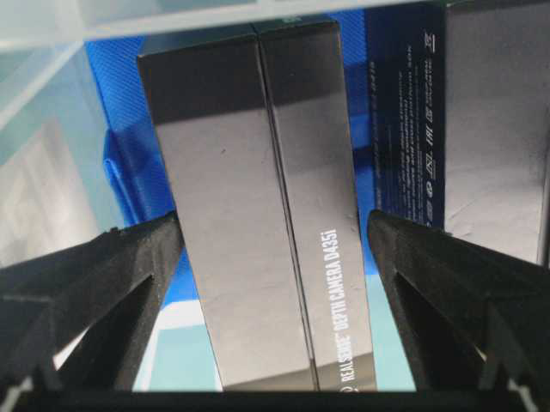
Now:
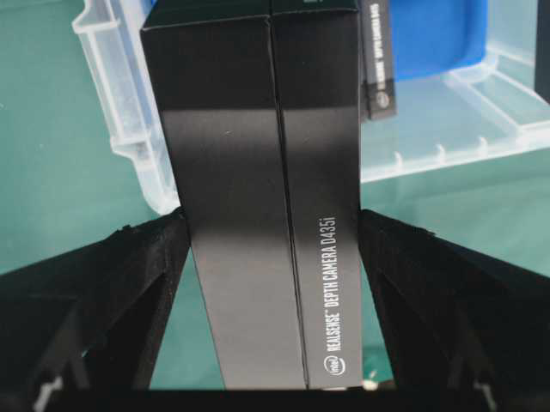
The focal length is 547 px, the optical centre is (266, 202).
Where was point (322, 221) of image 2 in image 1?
moved
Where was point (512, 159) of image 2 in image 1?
out of view
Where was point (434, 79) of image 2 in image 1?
out of view
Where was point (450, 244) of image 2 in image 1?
on the gripper
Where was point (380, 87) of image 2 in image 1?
out of view
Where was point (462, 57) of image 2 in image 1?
out of view
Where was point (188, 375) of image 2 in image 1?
out of view
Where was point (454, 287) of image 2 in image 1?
on the gripper
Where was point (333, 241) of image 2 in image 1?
moved
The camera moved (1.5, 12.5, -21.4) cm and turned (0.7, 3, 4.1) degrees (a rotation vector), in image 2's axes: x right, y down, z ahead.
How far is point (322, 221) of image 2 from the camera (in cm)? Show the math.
Same point in image 1: it moved, so can't triangulate
Estimated depth ≈ 16.0 cm
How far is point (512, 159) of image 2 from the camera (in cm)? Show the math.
Same point in image 1: out of view, so can't triangulate
Estimated depth ≈ 58.7 cm
